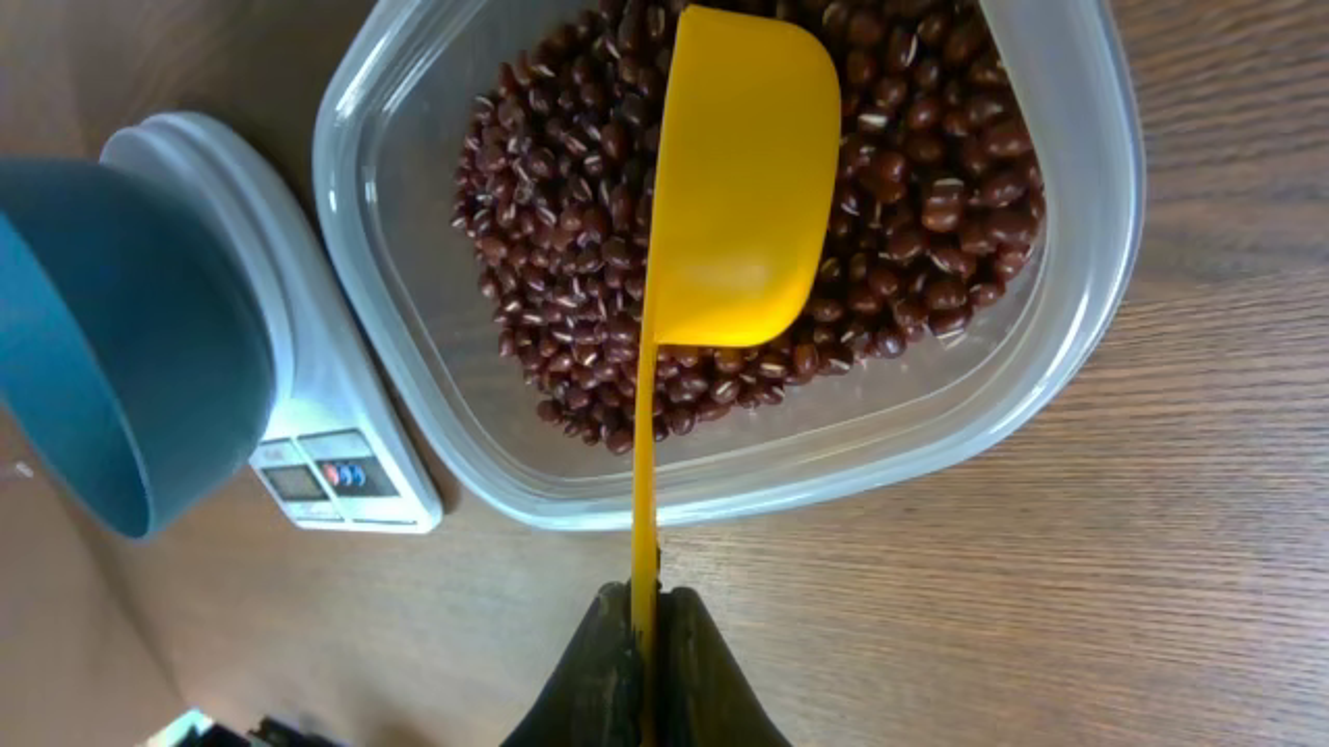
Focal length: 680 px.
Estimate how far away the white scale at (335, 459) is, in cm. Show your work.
Actual size ~ 21.7 cm
Edge pixels: (168, 114), (371, 530)
Apparent size = sqrt((371 - 168)**2 + (530 - 114)**2) = 463 px
Distance = focal length * actual size / apparent size = 680 * 21.7 / 463 = 31.9 cm
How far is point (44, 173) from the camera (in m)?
0.243
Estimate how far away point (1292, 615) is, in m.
0.149
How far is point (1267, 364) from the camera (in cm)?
13.5
